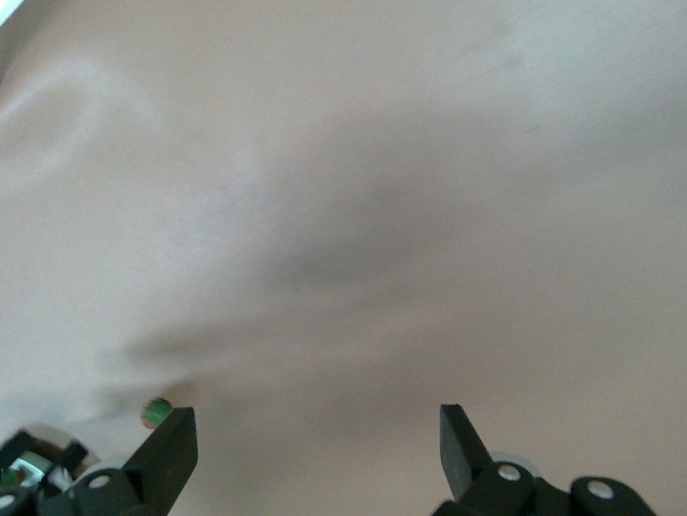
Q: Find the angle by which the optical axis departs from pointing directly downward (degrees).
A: 25
